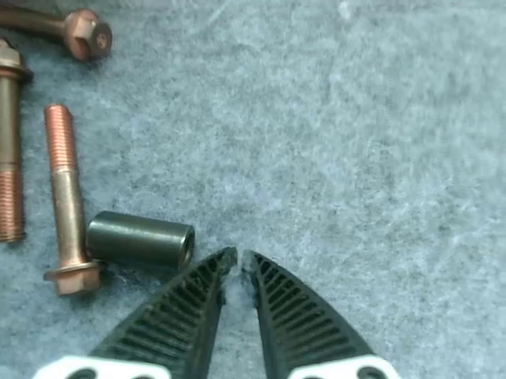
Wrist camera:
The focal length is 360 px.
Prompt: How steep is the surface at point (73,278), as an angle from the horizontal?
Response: 5 degrees.

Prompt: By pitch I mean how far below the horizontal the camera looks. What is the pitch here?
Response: 81 degrees.

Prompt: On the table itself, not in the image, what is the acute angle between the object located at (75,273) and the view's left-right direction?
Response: 82 degrees.

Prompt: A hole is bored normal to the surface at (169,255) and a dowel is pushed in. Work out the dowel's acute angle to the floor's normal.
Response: 18 degrees.

